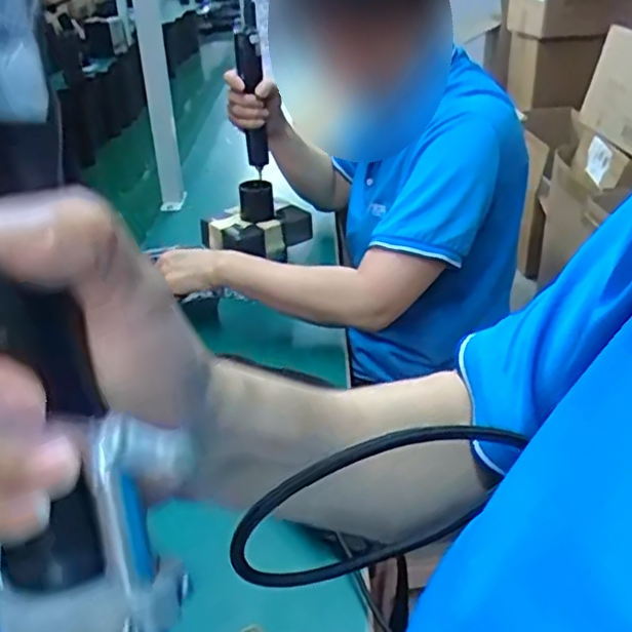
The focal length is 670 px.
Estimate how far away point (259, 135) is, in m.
0.994
